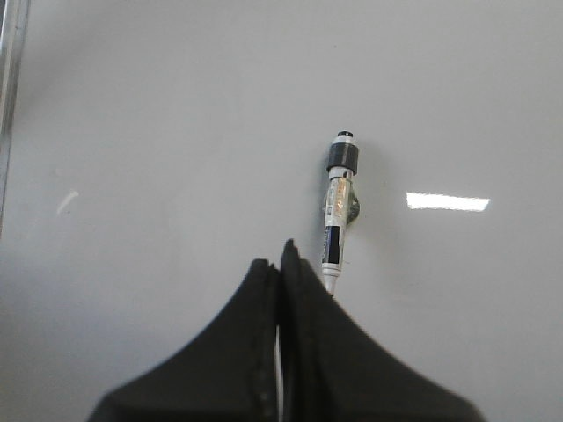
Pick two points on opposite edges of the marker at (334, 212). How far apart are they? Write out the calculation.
Physical span: about 2.2 cm
Edges: (325, 212), (351, 214)
Apparent span = sqrt((351 - 325)^2 + (214 - 212)^2) = 26 px
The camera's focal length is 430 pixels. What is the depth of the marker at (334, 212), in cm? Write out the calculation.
Distance from the camera = focal length * physical span / apparent span = 430 * 2.2 / 26 = 36.4 cm
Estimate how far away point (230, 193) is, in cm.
36.6
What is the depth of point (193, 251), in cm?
36.3
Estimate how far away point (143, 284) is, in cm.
36.4
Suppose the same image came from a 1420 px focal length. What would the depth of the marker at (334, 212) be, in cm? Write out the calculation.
Distance from the camera = focal length * physical span / apparent span = 1420 * 2.2 / 26 = 120.2 cm
